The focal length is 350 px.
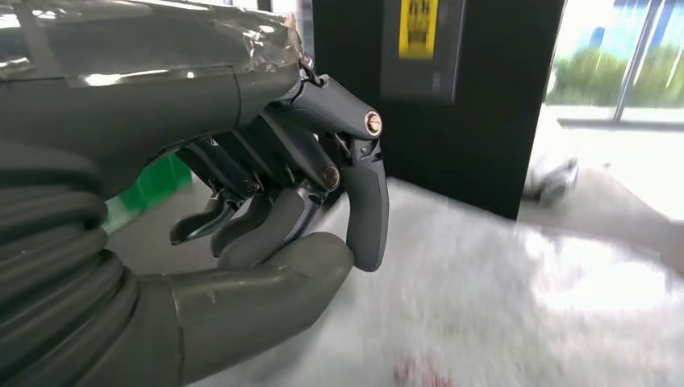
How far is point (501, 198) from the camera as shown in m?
0.257

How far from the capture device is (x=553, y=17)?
197 millimetres

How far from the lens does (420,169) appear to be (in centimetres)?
26.2

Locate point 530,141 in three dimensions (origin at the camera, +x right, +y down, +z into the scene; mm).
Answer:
(127, -36, 233)

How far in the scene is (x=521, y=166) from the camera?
0.243 m

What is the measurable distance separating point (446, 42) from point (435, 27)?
11 mm

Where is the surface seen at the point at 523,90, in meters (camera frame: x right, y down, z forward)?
(0.115, -0.067, 0.219)

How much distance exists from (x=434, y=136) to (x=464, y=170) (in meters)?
0.034

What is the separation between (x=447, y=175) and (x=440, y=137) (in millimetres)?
30

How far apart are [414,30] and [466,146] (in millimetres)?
86

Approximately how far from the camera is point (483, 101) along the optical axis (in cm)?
22.9

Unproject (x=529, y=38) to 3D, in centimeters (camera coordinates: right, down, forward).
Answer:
(11.1, -9.4, 20.5)

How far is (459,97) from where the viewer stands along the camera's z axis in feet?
0.758

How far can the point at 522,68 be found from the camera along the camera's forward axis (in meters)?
0.213

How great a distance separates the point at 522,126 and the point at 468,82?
0.154 feet

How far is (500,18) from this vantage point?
0.667ft

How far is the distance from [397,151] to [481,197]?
0.238 feet

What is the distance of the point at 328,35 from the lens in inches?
9.23
